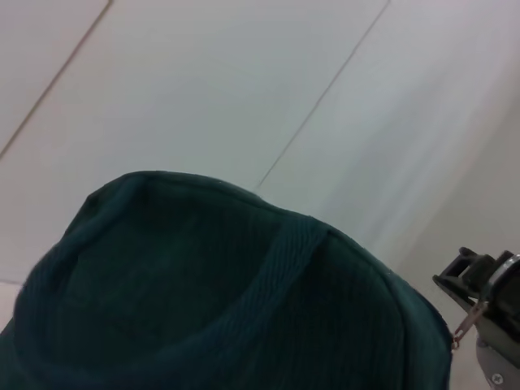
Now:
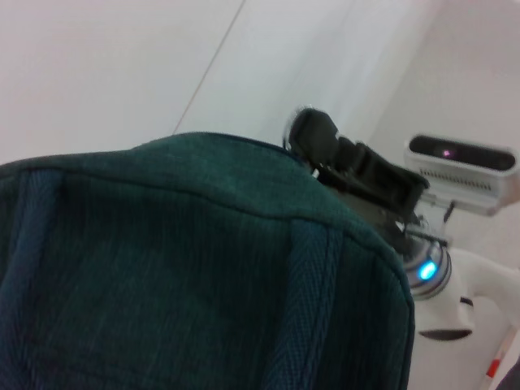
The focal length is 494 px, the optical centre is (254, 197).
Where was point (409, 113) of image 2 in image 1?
[493, 178]
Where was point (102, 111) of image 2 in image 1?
[205, 157]
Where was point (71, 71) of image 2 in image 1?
[186, 121]
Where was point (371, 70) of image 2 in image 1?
[459, 133]
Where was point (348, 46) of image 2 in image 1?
[440, 109]
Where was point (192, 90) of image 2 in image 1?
[286, 143]
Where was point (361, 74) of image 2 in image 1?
[448, 136]
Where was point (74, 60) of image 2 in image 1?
[190, 111]
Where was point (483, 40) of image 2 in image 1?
out of view
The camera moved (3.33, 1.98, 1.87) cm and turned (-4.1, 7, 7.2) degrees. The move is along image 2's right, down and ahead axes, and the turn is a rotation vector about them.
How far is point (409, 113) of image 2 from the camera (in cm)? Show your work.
Match in image 1: (493, 178)
Lens distortion: small
Without the rotation = (493, 178) rotated by (4.1, -7, -7.2) degrees = (418, 119)
Shift in x = 418 - 409 = 9 px, too small to triangulate
Depth ≈ 170.1 cm
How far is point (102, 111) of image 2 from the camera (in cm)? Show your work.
Match in image 1: (205, 157)
Lens distortion: small
Without the rotation = (205, 157) rotated by (4.1, -7, -7.2) degrees = (135, 131)
Shift in x = 135 - 102 = 33 px
Pixels from centre = 135 - 254 = -119 px
Depth = (focal length × move right - pixels from centre × move ahead) / shift = (494 × 3.33 - (-119) × 1.87) / 33 = (1645.02 - (-222.53)) / 33 = 1867.55 / 33 = 56.6 cm
